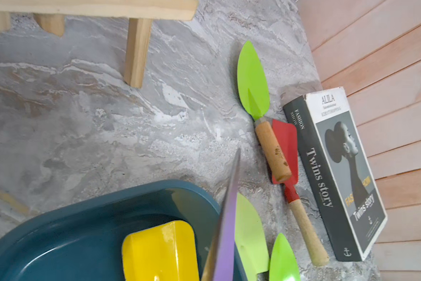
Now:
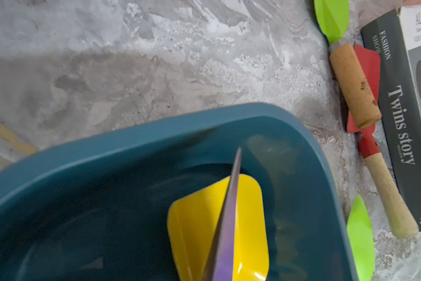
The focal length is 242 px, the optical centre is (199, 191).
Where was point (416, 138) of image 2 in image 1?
[330, 187]
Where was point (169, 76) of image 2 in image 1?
[124, 154]
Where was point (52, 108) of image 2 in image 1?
[40, 181]
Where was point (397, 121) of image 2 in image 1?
[315, 174]
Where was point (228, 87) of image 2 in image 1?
[170, 158]
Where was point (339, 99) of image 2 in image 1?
[264, 159]
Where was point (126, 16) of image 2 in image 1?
[95, 117]
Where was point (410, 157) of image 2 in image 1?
[329, 201]
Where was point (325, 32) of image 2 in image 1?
[250, 113]
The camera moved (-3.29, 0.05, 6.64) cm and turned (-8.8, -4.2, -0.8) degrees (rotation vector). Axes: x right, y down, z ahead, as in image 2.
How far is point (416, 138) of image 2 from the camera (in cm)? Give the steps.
In image 1: (330, 187)
Lens distortion: small
Without the rotation = (330, 187) rotated by (8.8, 4.2, 0.8) degrees = (356, 150)
Parallax in x = 356 - 416 = -60 px
Pixels from centre = 356 - 199 = 157 px
Depth = (focal length * move right - pixels from centre * move ahead) / parallax = (242 * (-3.29) - 157 * 6.64) / (-60) = (-796.18 - 1042.48) / (-60) = -1838.66 / (-60) = 30.6 cm
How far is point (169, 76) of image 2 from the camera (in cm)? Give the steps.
In image 1: (124, 154)
Lens distortion: small, but non-square pixels can throw off triangulation
Depth ≈ 15.2 cm
